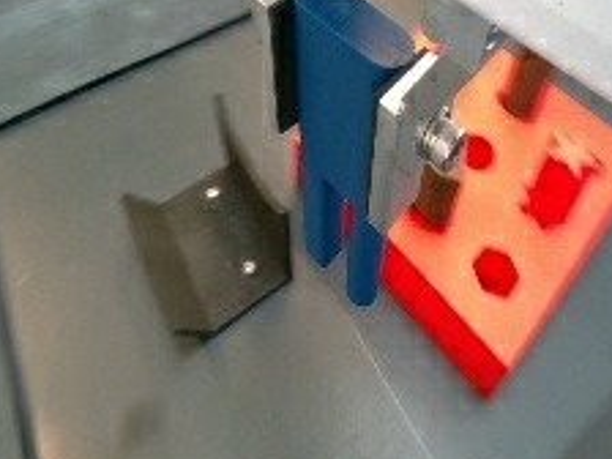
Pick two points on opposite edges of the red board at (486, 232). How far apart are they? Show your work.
Actual size: about 23.4 cm
Endpoints: (425, 326), (573, 100)
Size in pixels = sqrt((573 - 425)^2 + (326 - 100)^2) = 270 px
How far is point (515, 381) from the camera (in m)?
0.342
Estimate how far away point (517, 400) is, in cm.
33.5
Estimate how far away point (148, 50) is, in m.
0.508
